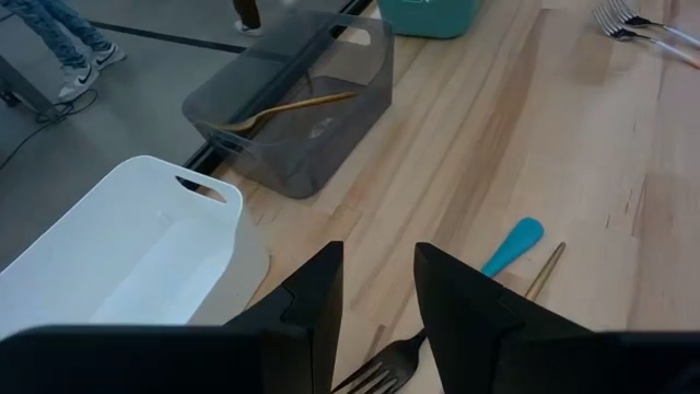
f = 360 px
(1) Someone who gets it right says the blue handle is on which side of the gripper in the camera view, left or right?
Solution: Right
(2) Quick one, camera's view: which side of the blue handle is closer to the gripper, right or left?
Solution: Left
